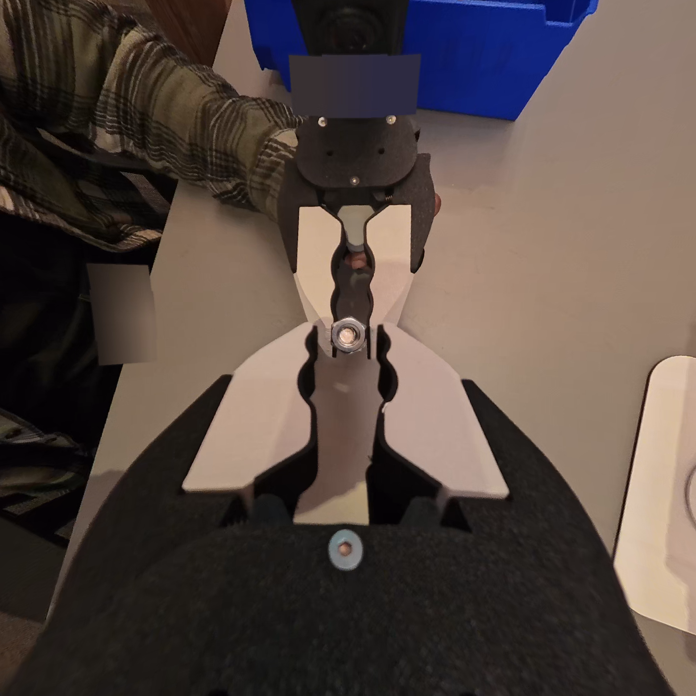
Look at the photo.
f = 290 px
How far into the scene is the point at (593, 324), counting from the camera? Measure in cm. No need to be exact.
Answer: Roughly 28 cm.
Estimate the distance between the camera and the point at (516, 466). Measure in cm. No need to be exact.
Answer: It's 7 cm away.
Estimate the distance between the camera and the point at (616, 149). Measure in cm. No need to be exact.
Answer: Close to 30 cm.
